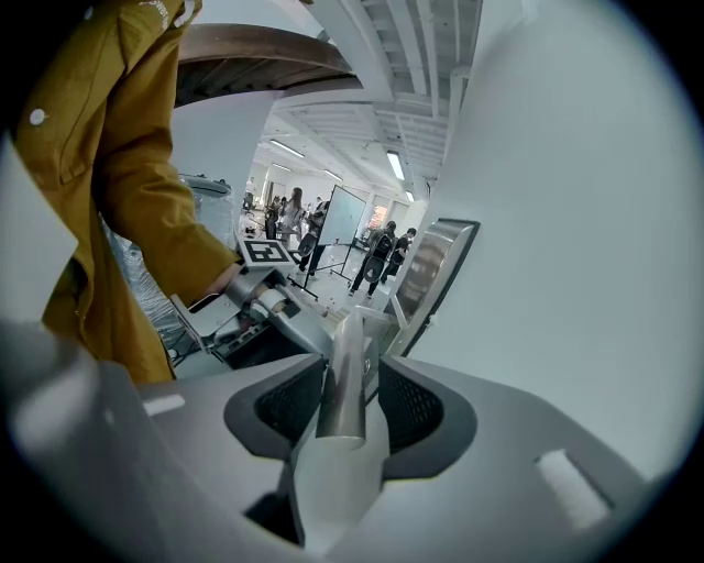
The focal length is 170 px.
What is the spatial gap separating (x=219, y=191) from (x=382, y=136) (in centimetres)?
244.8

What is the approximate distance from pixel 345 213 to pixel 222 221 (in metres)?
2.028

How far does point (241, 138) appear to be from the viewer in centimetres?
147.0

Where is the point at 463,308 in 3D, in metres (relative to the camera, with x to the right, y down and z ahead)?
(0.066, 0.019, 0.088)

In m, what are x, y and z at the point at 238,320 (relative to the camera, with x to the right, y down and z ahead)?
(-0.124, 0.046, 0.156)

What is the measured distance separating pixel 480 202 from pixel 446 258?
1.87 inches

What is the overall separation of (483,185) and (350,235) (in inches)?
123.47

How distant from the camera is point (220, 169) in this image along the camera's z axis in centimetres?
149.8

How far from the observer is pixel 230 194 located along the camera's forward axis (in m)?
0.799

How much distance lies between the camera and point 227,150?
1420 mm

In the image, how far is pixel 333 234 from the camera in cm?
262.1

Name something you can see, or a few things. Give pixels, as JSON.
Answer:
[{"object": "door handle", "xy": [345, 374]}]

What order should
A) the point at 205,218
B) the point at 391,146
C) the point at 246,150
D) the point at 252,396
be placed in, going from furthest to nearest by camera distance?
the point at 391,146 > the point at 246,150 > the point at 205,218 > the point at 252,396

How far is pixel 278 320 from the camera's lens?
16.6 centimetres

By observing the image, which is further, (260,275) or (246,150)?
(246,150)

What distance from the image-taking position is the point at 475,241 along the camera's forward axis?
9.3cm

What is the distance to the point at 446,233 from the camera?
0.409 ft

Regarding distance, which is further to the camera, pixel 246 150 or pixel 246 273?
pixel 246 150
